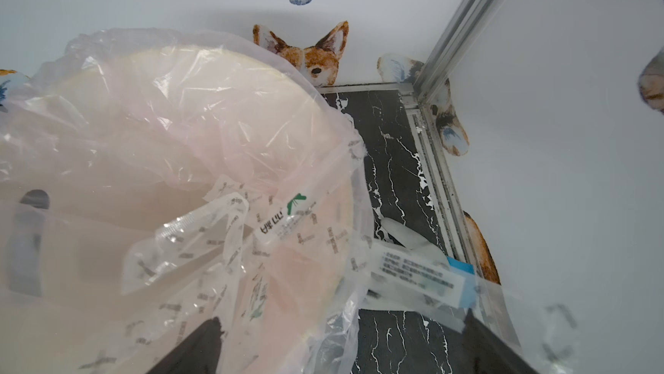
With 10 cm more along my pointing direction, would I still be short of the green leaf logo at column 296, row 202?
Nope

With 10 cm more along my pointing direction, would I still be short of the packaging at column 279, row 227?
Nope

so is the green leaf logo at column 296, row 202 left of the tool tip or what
Yep

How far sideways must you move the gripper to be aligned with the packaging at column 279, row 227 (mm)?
39 mm left

